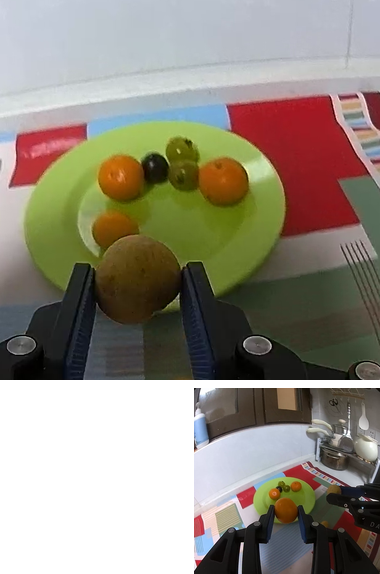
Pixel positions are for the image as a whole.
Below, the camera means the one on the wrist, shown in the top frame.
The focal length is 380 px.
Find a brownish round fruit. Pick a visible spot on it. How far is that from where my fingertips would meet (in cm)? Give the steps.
Where the fingertips would meet: at (140, 276), depth ≈ 12.9 cm
Brownish round fruit: at (137, 283), depth ≈ 10.4 cm
Ahead = object depth − fingertip depth = 10.4 − 12.9 = -2.5 cm
Right of the fingertips ≈ -0.1 cm
Down from the fingertips ≈ -0.5 cm
Straight-line distance = √(ahead² + right² + down²) = √((-2.5)² + (-0.1)² + (-0.5)²) = 2.6 cm
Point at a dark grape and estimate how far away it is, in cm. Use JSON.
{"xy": [154, 168], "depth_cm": 33.7}
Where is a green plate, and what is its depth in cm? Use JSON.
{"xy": [256, 235], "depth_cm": 27.0}
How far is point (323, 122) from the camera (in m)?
0.380
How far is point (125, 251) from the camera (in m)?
0.109
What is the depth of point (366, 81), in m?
0.386
